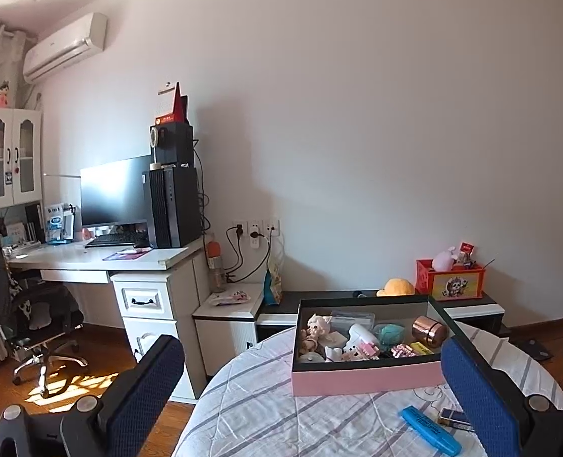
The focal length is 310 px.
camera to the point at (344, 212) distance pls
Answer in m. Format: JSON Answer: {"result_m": 1.577}
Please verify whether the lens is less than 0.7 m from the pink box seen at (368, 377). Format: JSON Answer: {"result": true}
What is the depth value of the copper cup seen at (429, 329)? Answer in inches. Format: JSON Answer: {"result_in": 18.9}
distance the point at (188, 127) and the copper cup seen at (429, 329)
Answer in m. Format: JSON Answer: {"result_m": 1.408}
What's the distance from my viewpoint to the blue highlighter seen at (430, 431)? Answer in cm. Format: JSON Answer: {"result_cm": 28.4}
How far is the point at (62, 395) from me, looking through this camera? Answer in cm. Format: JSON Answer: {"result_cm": 122.7}
